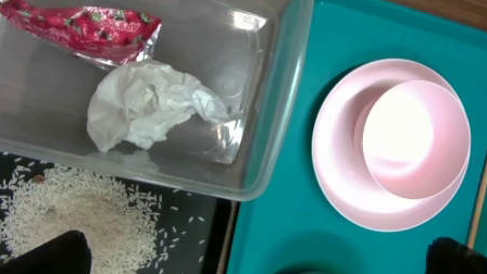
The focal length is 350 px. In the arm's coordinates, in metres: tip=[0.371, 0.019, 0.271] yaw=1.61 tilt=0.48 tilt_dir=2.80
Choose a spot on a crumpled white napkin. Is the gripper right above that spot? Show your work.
Crumpled white napkin: pixel (155, 109)
Where the gripper would land: (208, 153)
Gap right in the image: about -0.049 m
Gap up in the image: about 0.044 m
Image right, in the arm's axes = (cos(yaw), sin(yaw)) = (cos(1.61), sin(1.61)) = (-0.039, 0.999)
Image up, in the arm's axes = (-sin(yaw), cos(yaw)) = (-0.999, -0.039)
Move = gap right * image right + gap up * image up = -0.049 * (-0.039, 0.999) + 0.044 * (-0.999, -0.039) = (-0.042, -0.051) m
Goal = tip + move = (0.371, 0.019) + (-0.042, -0.051) = (0.329, -0.032) m
Length of the move = sqrt((-0.042)^2 + (-0.051)^2) = 0.066 m
Lined up (within 0.02 m)? 0.066 >= 0.02, so no
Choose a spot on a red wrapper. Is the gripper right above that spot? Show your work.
Red wrapper: pixel (79, 25)
Where the gripper would land: (208, 153)
Gap right in the image: about -0.116 m
Gap up in the image: about 0.118 m
Image right, in the arm's axes = (cos(yaw), sin(yaw)) = (cos(1.61), sin(1.61)) = (-0.039, 0.999)
Image up, in the arm's axes = (-sin(yaw), cos(yaw)) = (-0.999, -0.039)
Move = gap right * image right + gap up * image up = -0.116 * (-0.039, 0.999) + 0.118 * (-0.999, -0.039) = (-0.113, -0.120) m
Goal = tip + move = (0.371, 0.019) + (-0.113, -0.120) = (0.258, -0.101) m
Length of the move = sqrt((-0.113)^2 + (-0.120)^2) = 0.165 m
Lined up (within 0.02 m)? 0.165 >= 0.02, so no
